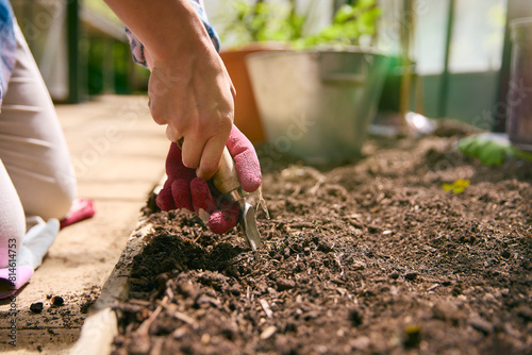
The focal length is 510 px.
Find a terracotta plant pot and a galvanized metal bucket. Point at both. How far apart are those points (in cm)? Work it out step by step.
Terracotta plant pot: at (245, 89), depth ~ 139.3 cm
Galvanized metal bucket: at (317, 100), depth ~ 111.3 cm
Gap in the image plane ~ 18.4 cm
Depth gap = 139.3 - 111.3 = 28.0 cm
Straight-line distance = sqrt(gap in the image plane**2 + depth gap**2) = sqrt(18.4**2 + 28.0**2) = 33.5 cm
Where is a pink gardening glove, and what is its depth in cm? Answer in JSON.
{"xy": [205, 190], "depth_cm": 53.9}
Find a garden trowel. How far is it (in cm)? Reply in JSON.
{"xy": [237, 196], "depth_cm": 56.6}
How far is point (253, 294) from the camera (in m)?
0.52
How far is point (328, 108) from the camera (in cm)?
112.1
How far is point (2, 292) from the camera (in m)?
0.61
